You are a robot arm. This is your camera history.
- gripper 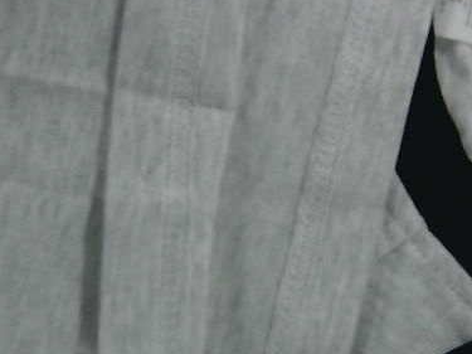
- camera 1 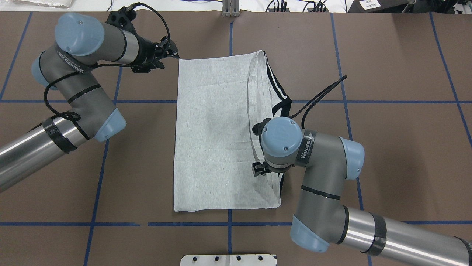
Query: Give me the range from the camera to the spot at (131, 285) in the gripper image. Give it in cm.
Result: About 15 cm
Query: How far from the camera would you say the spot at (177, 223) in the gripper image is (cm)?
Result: About 15 cm
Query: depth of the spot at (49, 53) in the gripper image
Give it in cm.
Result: About 15 cm
